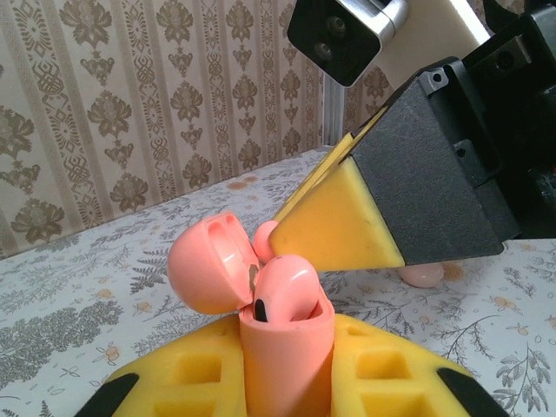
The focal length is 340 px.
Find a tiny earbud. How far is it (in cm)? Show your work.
Location: (288, 284)
Endpoints: (255, 289), (320, 289)
Span in pixels = 320 - 255 = 65 px
Actual span: about 1.5 cm
Distance = focal length * actual span / span in pixels = 340 * 1.5 / 65 = 7.8 cm
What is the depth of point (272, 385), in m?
0.068
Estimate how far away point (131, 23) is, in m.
0.524
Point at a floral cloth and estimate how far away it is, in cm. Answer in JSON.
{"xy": [89, 303], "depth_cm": 37.4}
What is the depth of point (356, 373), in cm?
6.8
